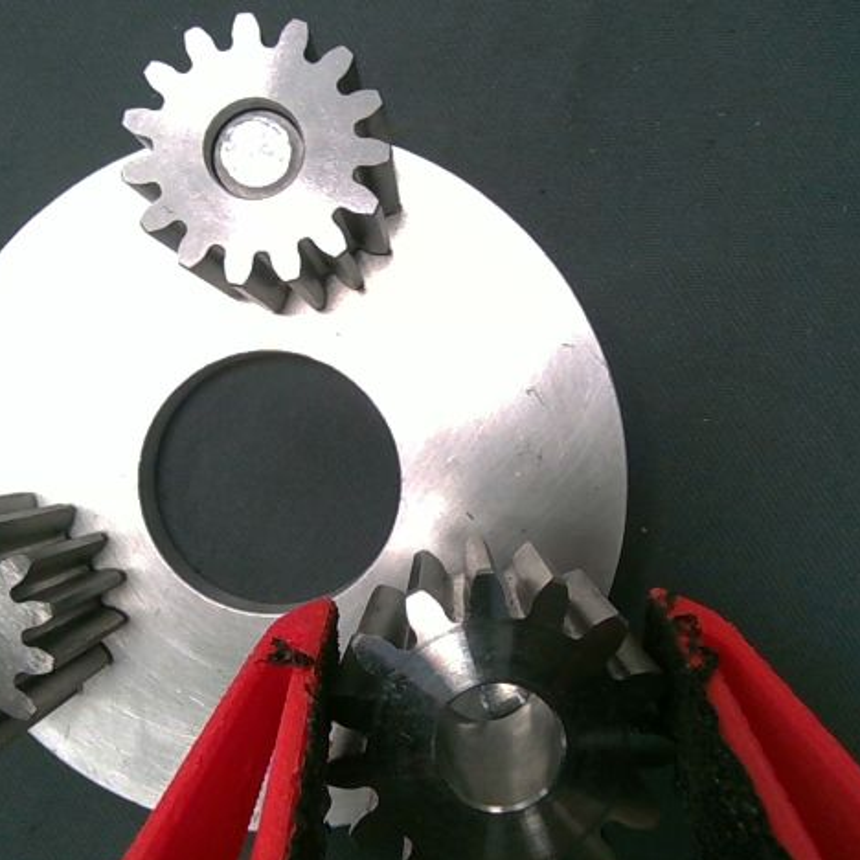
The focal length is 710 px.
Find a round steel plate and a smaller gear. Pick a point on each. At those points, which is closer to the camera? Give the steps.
Round steel plate: at (467, 340), depth ≈ 13.6 cm
Smaller gear: at (495, 699), depth ≈ 9.0 cm
Compare the depths: 9.0 < 13.6
Closer to the camera: smaller gear
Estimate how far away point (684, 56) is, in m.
0.143
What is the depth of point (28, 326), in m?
0.135
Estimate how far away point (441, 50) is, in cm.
14.4
